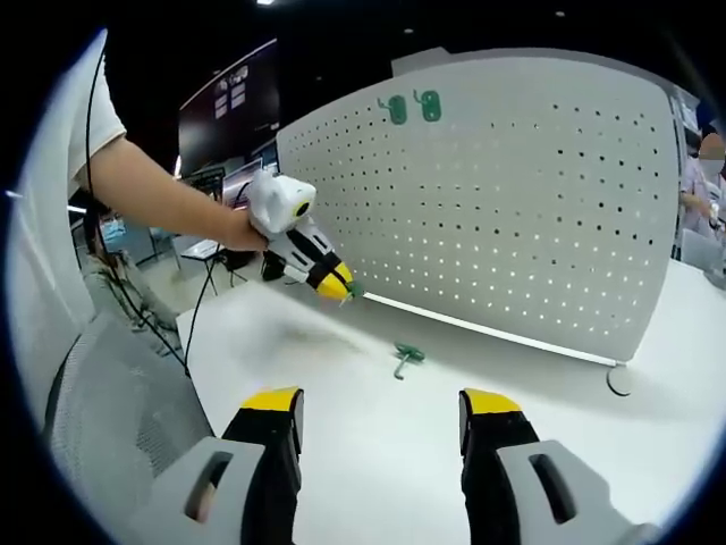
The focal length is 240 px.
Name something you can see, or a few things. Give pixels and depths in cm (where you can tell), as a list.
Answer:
- hook (353, 291): 31.4 cm
- pegboard (511, 193): 23.2 cm
- person (703, 170)

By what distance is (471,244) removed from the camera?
0.29m

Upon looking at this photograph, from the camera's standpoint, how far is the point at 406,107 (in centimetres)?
26.1

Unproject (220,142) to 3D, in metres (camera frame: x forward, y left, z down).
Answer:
(0.613, 0.553, -0.485)

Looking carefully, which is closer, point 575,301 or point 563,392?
point 563,392

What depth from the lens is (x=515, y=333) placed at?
293mm

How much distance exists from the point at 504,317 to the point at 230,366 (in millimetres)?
412

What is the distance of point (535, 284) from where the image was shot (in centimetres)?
25.2

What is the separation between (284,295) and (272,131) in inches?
18.89

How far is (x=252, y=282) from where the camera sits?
0.62 m

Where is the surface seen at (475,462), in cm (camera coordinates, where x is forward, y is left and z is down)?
(5.7, -3.2, 6.0)

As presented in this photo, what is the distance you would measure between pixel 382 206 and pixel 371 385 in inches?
10.08

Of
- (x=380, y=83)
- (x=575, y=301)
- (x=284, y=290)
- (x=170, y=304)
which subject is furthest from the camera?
(x=170, y=304)

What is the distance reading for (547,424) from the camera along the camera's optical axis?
0.17 m

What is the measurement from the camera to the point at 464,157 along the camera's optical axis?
0.817ft

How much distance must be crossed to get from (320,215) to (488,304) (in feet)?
1.15

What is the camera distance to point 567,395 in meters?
0.19

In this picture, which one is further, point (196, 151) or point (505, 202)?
point (196, 151)
